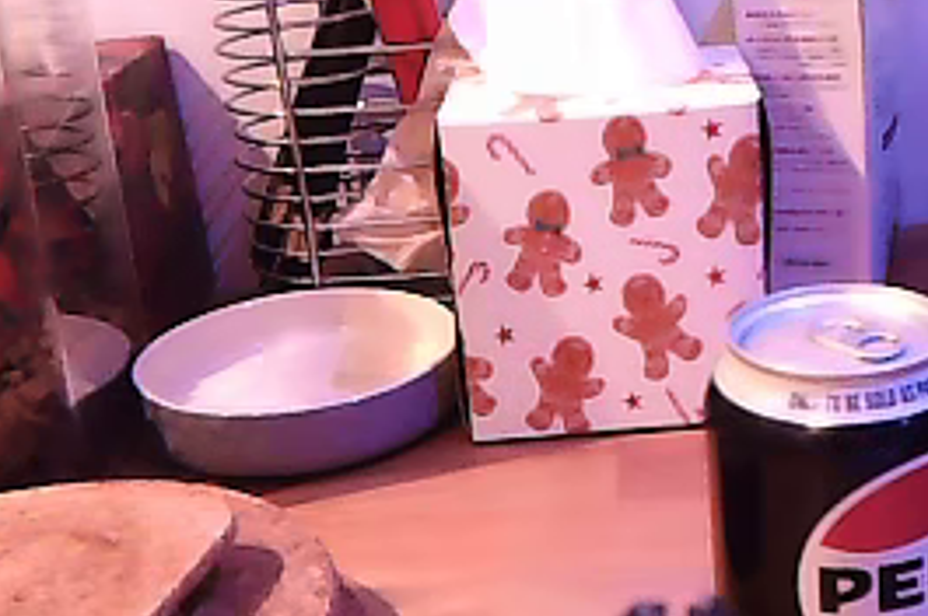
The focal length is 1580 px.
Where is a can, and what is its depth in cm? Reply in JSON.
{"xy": [845, 393], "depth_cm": 33.2}
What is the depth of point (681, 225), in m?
0.542
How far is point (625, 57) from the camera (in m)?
0.539
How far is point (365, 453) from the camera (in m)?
0.573
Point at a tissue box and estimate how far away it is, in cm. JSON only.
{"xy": [604, 208], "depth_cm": 53.9}
